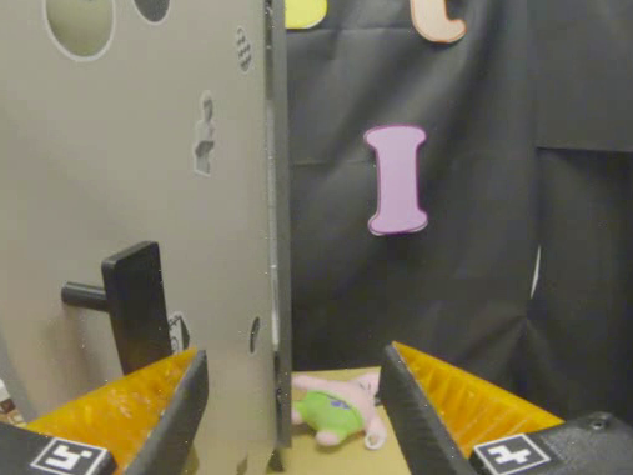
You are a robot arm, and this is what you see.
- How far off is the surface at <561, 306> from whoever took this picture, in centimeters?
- About 95.6 cm.
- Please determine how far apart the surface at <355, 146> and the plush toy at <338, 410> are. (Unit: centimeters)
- About 66.1 cm.
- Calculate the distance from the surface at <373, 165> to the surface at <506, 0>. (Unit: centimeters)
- About 71.1 cm.
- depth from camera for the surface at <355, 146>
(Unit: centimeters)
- About 94.6 cm.
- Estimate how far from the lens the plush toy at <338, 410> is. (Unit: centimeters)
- About 68.1 cm.
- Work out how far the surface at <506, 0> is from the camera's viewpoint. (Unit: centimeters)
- About 89.4 cm.
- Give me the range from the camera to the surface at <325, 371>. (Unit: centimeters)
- About 101.1 cm.
